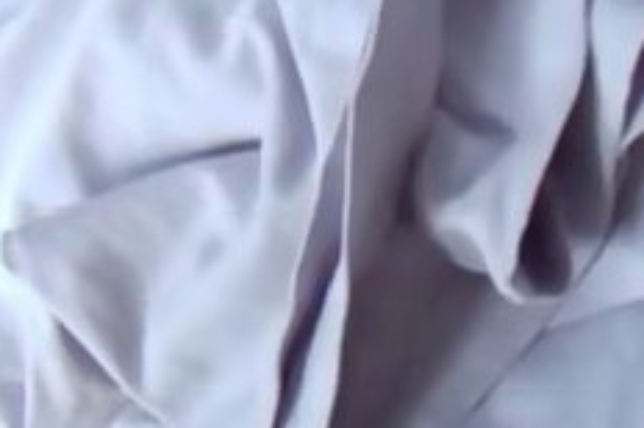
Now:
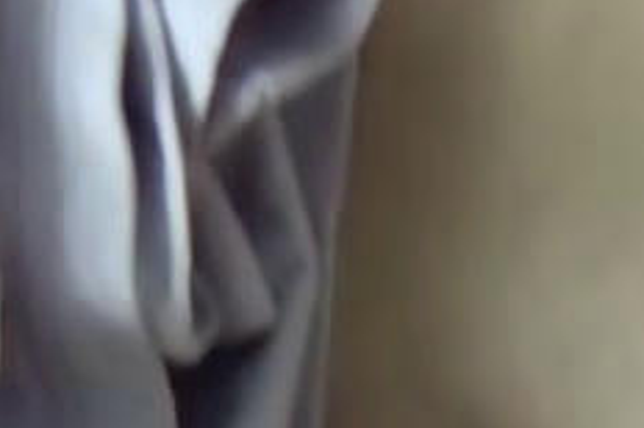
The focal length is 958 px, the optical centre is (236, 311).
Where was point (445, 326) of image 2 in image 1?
out of view
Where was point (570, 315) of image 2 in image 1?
out of view
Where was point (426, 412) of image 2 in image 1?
out of view
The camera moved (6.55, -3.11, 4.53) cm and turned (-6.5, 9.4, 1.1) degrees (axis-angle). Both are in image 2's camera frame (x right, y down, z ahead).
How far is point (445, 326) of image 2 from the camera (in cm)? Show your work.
Same point in image 1: out of view, so can't triangulate
Depth by eye ≈ 14.3 cm
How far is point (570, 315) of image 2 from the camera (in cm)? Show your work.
Same point in image 1: out of view, so can't triangulate
Depth by eye ≈ 13.2 cm
